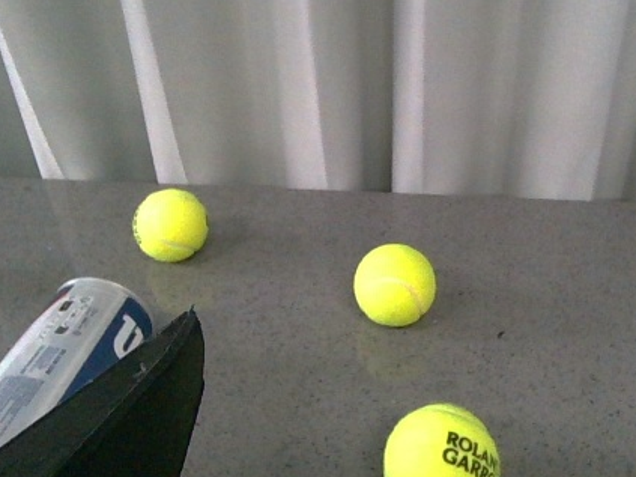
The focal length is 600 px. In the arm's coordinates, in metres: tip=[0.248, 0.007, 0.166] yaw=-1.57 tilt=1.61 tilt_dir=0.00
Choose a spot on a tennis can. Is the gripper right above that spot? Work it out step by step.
Tennis can: at (41, 373)
Going straight down, the gripper lands: below the image
Offset right in the image ≈ -0.231 m
Offset up in the image ≈ 0.194 m
Image right, in the arm's axes = (cos(yaw), sin(yaw)) = (cos(-1.57), sin(-1.57)) = (0.001, -1.000)
Image up, in the arm's axes = (-sin(yaw), cos(yaw)) = (1.000, 0.001)
Move = offset right * image right + offset up * image up = -0.231 * (0.001, -1.000) + 0.194 * (1.000, 0.001) = (0.194, 0.231) m
Goal = tip + move = (0.248, 0.007) + (0.194, 0.231) = (0.442, 0.238) m
Length of the move = sqrt(0.194^2 + 0.231^2) = 0.302 m
Lined up (within 0.02 m)? 0.302 >= 0.02, so no
